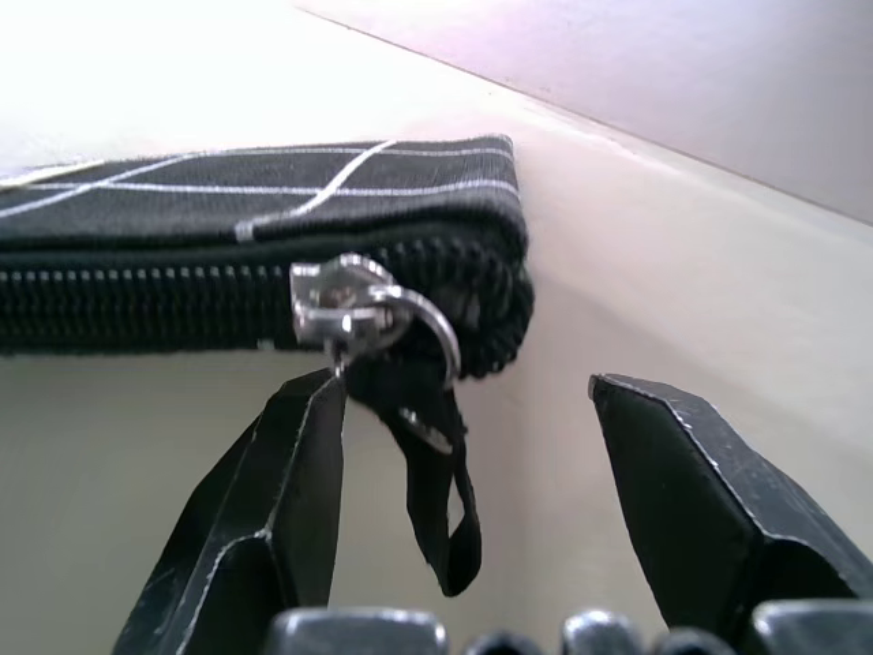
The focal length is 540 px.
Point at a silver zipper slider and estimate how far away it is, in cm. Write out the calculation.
Pixel: (341, 307)
Endpoints: (291, 302), (453, 330)
Size in pixels = √((453 - 291)² + (330 - 302)²) = 164 px
True size ≈ 2.5 cm
Depth = focal length × true size / size in pixels = 540 × 2.5 / 164 = 8.2 cm
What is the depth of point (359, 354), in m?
0.085
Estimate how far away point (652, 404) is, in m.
0.080
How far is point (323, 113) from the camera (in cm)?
19.2
